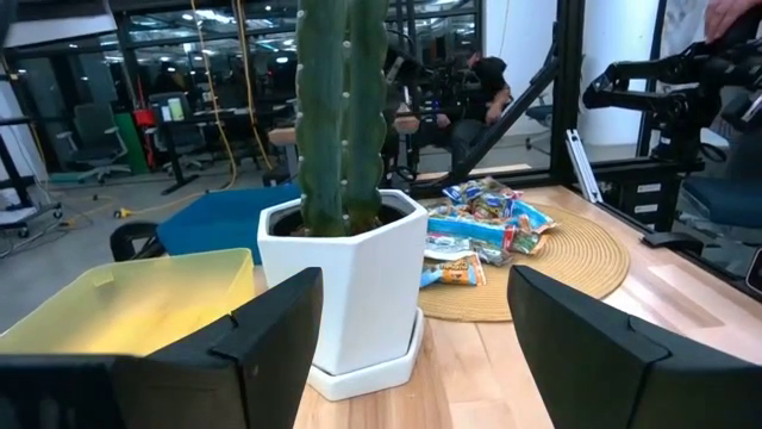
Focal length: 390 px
Query: Quick sanity check: is the cactus located at [324, 171] closer than 8.6 cm to the end effector tips?
(A) No
(B) Yes
Result: A
